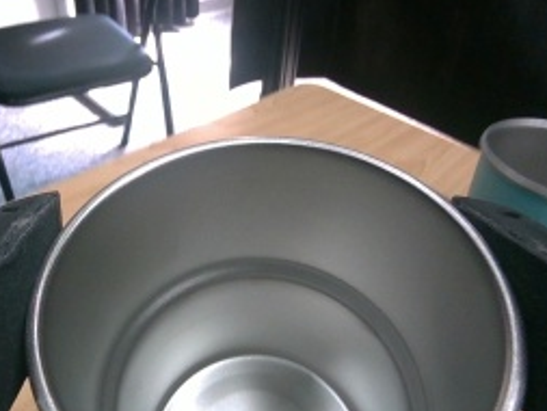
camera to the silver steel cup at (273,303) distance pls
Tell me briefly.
Estimated at 0.11 metres.
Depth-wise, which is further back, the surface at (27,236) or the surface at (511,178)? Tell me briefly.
The more distant is the surface at (511,178).
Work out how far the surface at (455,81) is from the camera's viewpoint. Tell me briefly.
Its depth is about 1.30 metres.
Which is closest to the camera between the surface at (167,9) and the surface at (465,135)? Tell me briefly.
the surface at (465,135)
